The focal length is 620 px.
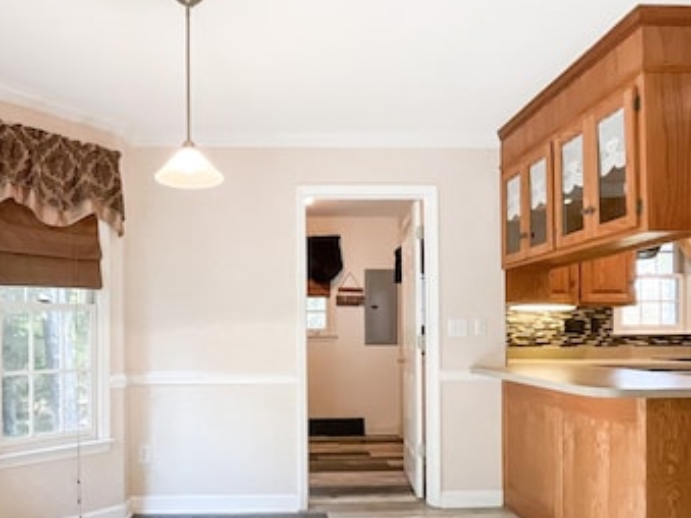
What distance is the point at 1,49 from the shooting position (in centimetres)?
279

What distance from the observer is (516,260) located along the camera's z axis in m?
3.91

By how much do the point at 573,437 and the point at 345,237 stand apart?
13.6ft

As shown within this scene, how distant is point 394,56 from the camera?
2976 mm

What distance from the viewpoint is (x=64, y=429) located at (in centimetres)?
327

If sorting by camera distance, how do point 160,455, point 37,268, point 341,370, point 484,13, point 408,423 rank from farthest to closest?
point 341,370
point 408,423
point 160,455
point 37,268
point 484,13

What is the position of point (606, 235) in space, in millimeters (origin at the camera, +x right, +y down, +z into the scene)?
(1155, -86, 2916)

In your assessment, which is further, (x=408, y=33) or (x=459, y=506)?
(x=459, y=506)

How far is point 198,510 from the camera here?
12.1 ft

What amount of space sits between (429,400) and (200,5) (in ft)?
8.84

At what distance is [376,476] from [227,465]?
1.48 m

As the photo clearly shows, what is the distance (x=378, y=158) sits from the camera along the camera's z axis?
162 inches

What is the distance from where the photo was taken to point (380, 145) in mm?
4123

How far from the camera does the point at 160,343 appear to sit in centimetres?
381

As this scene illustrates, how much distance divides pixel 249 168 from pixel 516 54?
5.72 feet

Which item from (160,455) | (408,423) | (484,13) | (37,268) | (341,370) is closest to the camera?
(484,13)

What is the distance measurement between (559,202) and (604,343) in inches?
86.4

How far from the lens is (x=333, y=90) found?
3356 millimetres

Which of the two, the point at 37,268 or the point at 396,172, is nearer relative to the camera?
the point at 37,268

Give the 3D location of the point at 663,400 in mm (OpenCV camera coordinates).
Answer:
(1257, 577, 2529)

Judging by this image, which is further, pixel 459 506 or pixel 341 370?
pixel 341 370

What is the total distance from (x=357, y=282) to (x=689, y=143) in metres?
4.43

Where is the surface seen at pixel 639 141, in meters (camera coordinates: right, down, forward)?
(1.18, -0.46, 2.72)
